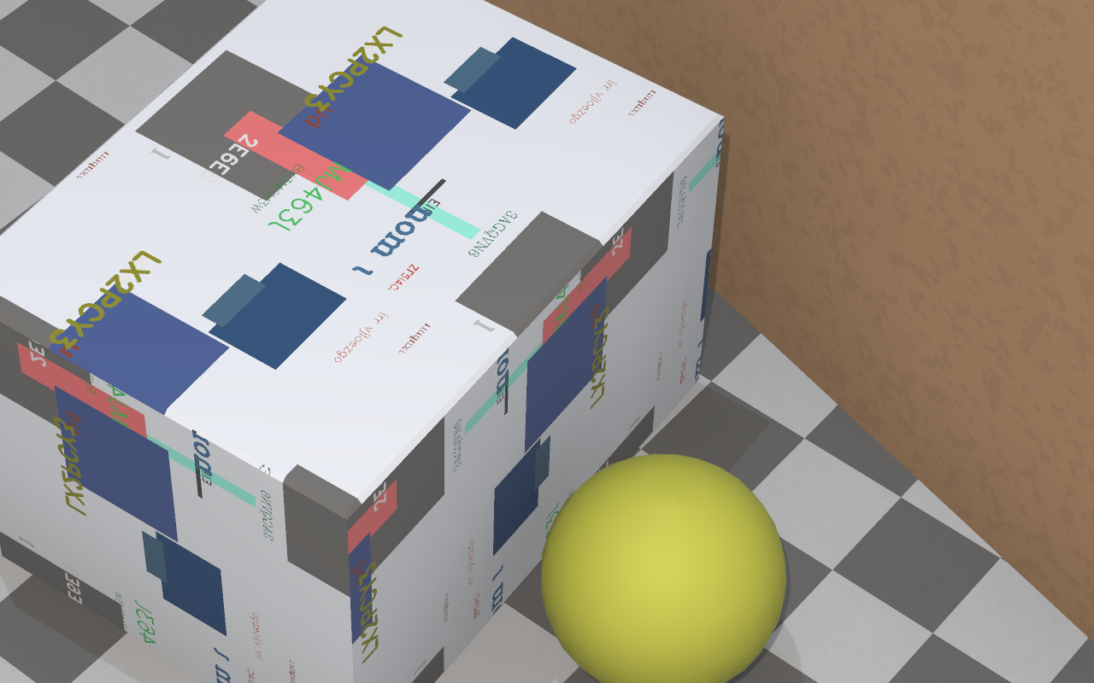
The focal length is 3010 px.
The camera is separated from the ball located at (663, 573) by 46.7 cm.
The camera is separated from the point at (675, 186) by 48.7 cm.
The camera is separated from the point at (131, 487) by 46.7 cm.
